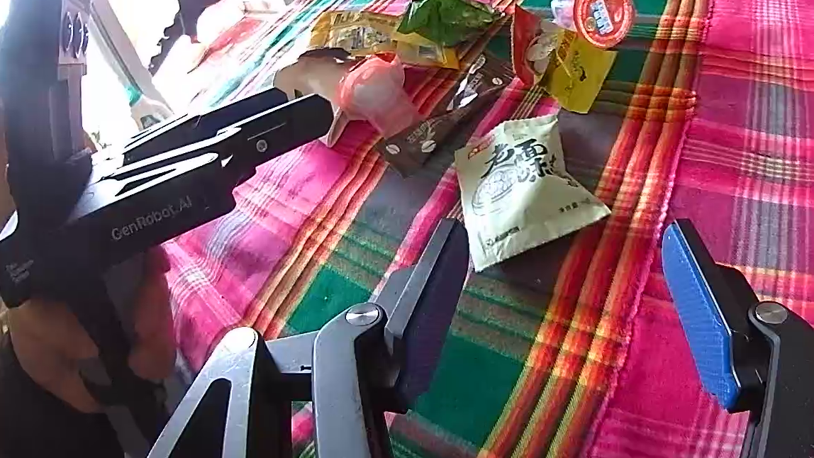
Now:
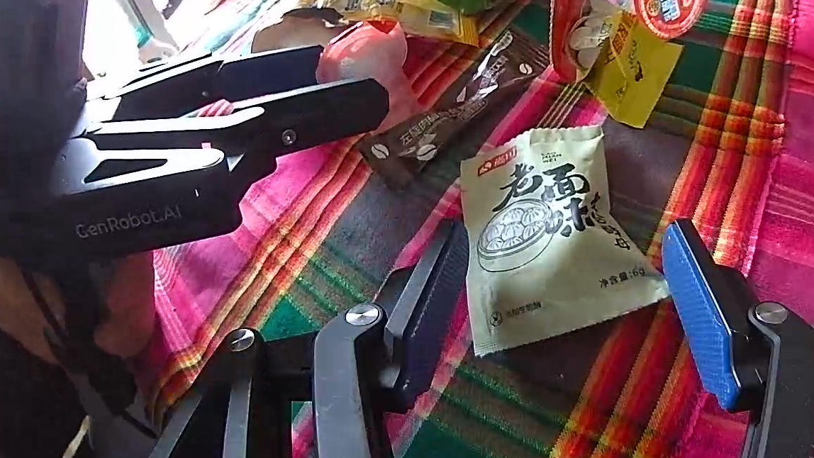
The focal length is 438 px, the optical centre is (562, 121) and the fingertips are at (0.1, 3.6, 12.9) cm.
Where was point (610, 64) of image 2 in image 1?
[558, 68]
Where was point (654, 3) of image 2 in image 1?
[590, 22]
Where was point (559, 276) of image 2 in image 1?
[530, 208]
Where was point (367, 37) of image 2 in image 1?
[374, 67]
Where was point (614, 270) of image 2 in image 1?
[568, 201]
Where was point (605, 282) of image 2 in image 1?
[563, 209]
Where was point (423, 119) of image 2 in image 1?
[423, 123]
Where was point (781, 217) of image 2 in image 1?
[693, 161]
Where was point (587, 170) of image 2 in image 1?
[545, 141]
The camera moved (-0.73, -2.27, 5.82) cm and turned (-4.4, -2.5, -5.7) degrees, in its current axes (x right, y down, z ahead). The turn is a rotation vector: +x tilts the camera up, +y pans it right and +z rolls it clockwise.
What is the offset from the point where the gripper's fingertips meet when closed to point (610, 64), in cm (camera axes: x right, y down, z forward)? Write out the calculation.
In image 1: (558, 68)
Lens distortion: small
Without the rotation = (558, 68) rotated by (4.4, 2.5, 5.7) degrees = (584, 34)
Parallax in y = 34 - 64 = -30 px
Pixels from centre = 34 - 121 = -87 px
Depth = (focal length * move down - pixels from centre * move ahead) / parallax = (438 * (-2.27) - (-87) * 5.82) / (-30) = (-994.26 - (-506.34)) / (-30) = -487.92 / (-30) = 16.3 cm
Right of the camera = (x - centre x) * depth / focal length = (610 - 562) * 16.3 / 438 = 1.8 cm
Down from the camera = (y - centre y) * depth / focal length = (64 - 121) * 16.3 / 438 = -2.1 cm
From the fingertips = (right, down, depth) - fingertips = (1.8, -2.1, 16.3) - (0.1, 3.6, 12.9) = (1.7, -5.7, 3.4) cm
Between the fingers? no
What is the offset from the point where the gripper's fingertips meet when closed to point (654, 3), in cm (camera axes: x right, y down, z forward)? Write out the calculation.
In image 1: (590, 22)
Lens distortion: too large to triangulate
Depth ~ 19.1 cm
Right of the camera ~ 4.2 cm
Down from the camera ~ -5.3 cm
From the fingertips = (right, down, depth) - fingertips = (4.2, -5.3, 19.1) - (0.1, 3.6, 12.9) = (4.1, -8.9, 6.2) cm
Between the fingers? no
